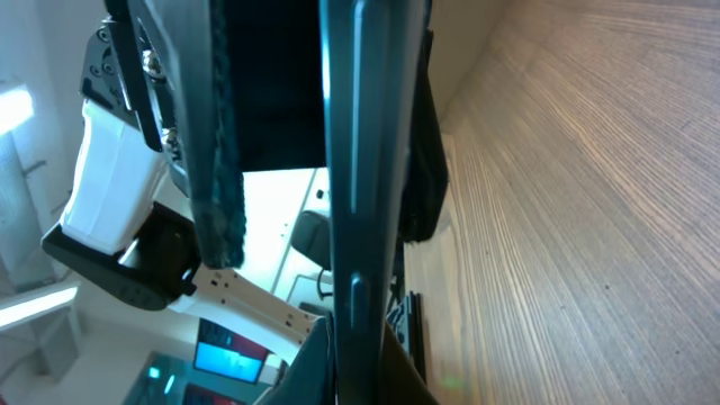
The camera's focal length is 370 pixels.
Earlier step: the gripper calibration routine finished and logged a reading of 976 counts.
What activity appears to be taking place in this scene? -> Operating a robot arm at a table
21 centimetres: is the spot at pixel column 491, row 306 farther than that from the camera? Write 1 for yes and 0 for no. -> 1
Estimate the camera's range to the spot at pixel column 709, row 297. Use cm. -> 21.3 centimetres
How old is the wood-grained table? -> The photo cannot show its age
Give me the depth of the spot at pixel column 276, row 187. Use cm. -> 278.7 centimetres
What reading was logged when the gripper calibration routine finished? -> 976 counts
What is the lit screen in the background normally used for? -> Displaying images or information
